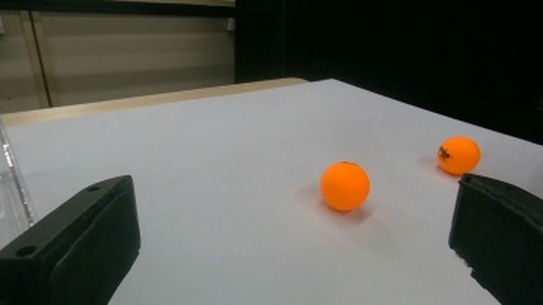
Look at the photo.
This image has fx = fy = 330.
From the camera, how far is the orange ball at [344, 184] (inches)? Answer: 10.0 inches
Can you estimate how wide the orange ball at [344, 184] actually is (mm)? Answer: 39 millimetres
